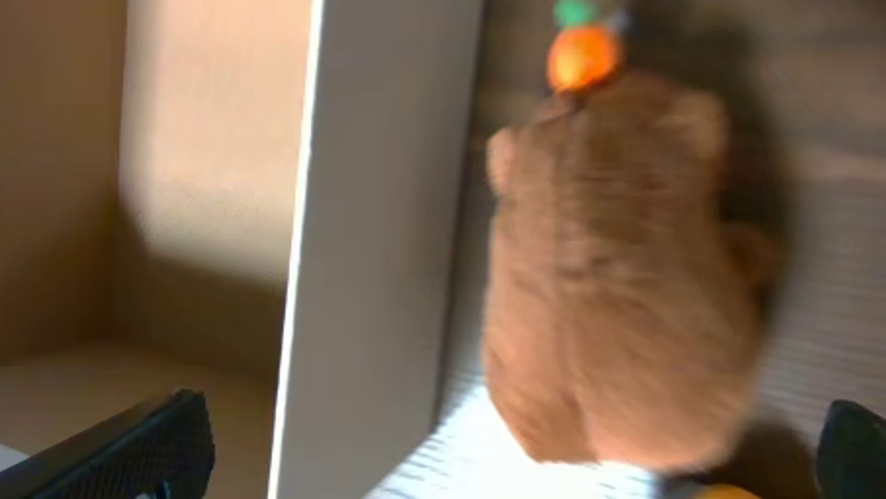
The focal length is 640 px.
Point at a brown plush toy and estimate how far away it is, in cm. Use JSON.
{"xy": [624, 276], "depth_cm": 15.4}
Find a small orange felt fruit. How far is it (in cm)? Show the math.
Position in the image: (585, 53)
Opposite edges: (550, 58), (620, 58)
Size in the image = 620 - 550 = 70 px
True size ≈ 2.0 cm
Depth = focal length · true size / size in the image = 640 · 2.0 / 70 = 18.3 cm
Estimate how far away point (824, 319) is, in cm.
21.0
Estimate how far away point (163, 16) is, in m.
0.289
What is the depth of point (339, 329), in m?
0.179
